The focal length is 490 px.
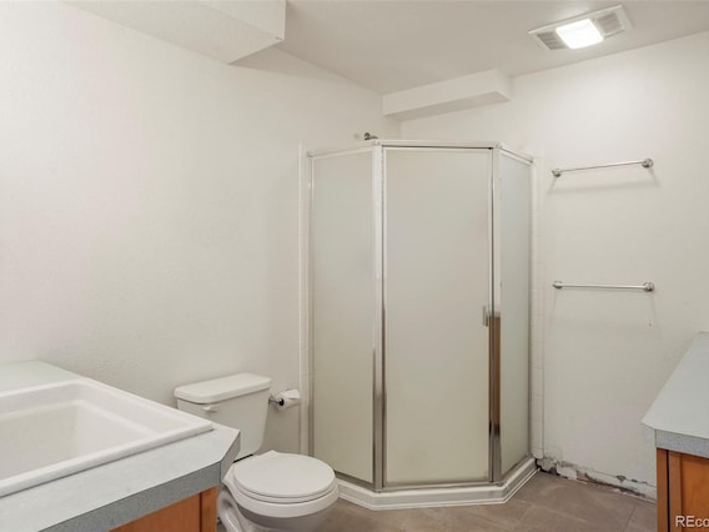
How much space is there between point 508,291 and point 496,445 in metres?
0.81

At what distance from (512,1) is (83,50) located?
1.77 m

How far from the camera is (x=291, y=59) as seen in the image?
8.96 feet

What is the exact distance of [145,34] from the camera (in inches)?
81.8

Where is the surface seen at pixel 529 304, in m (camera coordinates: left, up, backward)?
(-1.05, -0.23, -2.95)

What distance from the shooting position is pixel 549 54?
106 inches

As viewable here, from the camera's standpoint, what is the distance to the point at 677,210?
2.51 meters

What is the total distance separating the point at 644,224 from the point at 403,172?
1.30 m

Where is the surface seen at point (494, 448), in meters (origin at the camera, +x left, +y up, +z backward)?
(-0.74, -0.96, -2.59)

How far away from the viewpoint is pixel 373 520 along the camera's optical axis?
2.36 metres

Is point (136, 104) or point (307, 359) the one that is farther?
point (307, 359)

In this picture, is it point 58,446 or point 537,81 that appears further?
point 537,81

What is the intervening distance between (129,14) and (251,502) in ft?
6.25

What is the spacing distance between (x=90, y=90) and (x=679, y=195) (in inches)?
108

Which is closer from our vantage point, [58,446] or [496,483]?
[58,446]

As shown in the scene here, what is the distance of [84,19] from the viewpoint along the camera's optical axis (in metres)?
1.89

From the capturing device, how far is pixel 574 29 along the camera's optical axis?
7.86 ft

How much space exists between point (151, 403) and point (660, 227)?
2.54m

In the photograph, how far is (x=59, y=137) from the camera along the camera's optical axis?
1.83m

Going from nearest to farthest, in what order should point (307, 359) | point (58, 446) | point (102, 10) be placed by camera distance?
point (58, 446), point (102, 10), point (307, 359)

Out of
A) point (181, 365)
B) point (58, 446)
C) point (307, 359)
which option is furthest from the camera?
point (307, 359)

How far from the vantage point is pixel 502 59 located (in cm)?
277

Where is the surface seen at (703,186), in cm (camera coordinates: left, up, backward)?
(-173, 39, -244)
